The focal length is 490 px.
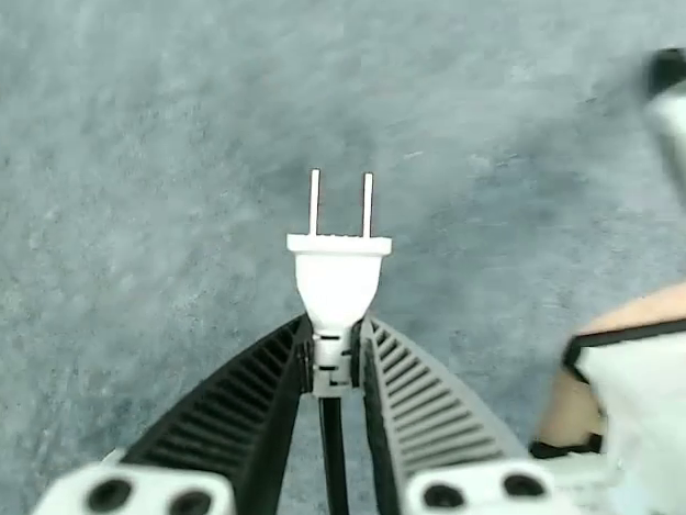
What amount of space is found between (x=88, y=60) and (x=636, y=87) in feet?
0.719

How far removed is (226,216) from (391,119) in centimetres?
8.0

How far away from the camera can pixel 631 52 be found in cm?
18.8

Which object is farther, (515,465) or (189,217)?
(189,217)

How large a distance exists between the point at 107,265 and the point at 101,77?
0.261ft

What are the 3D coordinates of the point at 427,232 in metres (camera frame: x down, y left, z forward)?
(-0.011, -0.035, 0.207)

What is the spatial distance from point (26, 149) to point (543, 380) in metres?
0.243

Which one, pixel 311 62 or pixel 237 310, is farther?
pixel 237 310

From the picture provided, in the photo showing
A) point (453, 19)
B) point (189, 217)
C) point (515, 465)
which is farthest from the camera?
point (189, 217)

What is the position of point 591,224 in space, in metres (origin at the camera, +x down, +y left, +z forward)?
(-0.013, -0.100, 0.200)

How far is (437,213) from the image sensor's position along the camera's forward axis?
0.674 feet

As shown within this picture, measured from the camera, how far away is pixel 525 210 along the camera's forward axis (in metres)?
0.202

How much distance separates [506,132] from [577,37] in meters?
0.042

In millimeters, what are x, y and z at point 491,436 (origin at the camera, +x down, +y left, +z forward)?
(31, -25, 85)

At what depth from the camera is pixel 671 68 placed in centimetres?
14.8

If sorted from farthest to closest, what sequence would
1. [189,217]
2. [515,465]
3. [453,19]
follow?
[189,217], [453,19], [515,465]

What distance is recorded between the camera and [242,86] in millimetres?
202

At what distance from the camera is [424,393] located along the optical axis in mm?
97

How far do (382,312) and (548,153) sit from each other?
0.093 m

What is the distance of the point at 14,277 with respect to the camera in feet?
0.740

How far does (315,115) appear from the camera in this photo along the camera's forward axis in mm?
202

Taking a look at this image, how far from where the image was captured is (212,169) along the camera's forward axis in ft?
0.686

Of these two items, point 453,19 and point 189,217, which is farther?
point 189,217
